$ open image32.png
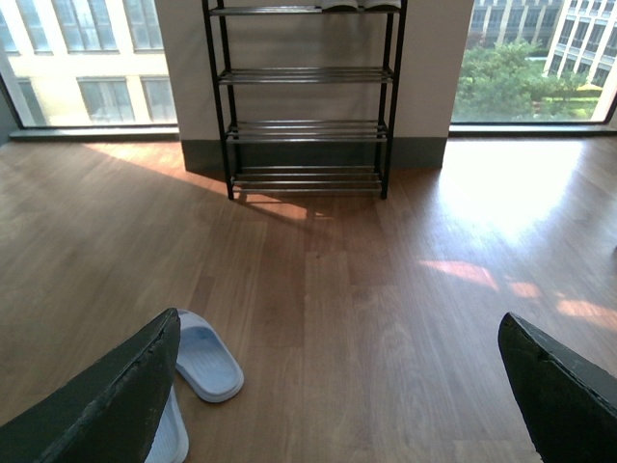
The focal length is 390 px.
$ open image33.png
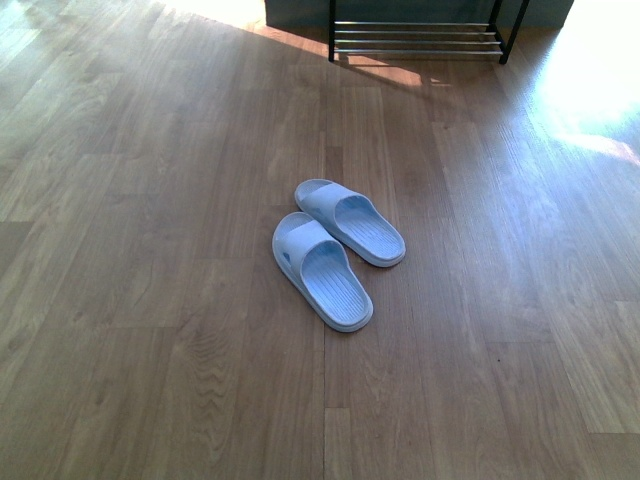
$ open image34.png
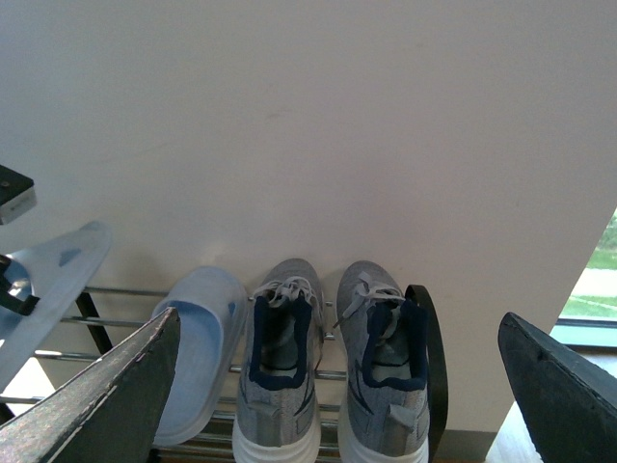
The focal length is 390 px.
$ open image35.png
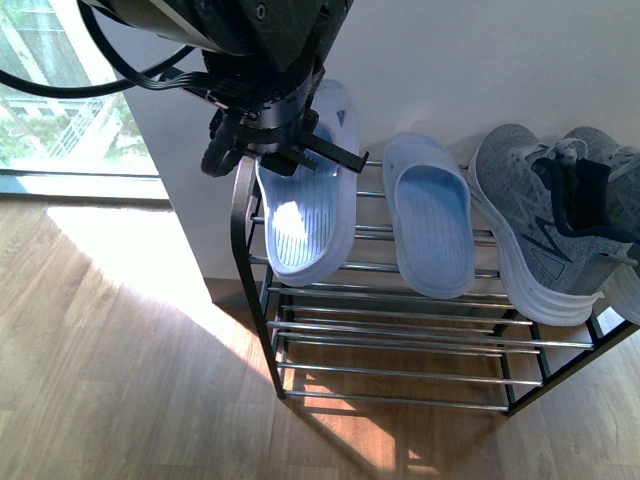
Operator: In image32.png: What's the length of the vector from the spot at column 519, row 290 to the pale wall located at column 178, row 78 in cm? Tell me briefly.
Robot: Close to 114.5 cm.
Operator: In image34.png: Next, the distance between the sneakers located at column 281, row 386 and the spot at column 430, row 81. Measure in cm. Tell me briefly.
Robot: Approximately 33.7 cm.
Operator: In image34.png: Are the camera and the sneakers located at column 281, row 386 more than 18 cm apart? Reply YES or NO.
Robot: YES
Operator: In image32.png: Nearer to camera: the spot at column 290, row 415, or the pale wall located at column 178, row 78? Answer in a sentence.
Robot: The spot at column 290, row 415 is nearer the lens.
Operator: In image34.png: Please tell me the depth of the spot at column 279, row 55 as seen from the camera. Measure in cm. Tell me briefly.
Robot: Roughly 39.6 cm.
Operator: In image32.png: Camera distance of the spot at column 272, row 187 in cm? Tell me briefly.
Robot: Roughly 131.1 cm.
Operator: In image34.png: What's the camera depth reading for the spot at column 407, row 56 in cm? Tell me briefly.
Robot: Roughly 39.1 cm from the viewpoint.
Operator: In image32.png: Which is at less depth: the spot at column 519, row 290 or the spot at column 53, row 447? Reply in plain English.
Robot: The spot at column 53, row 447, by the look of it.
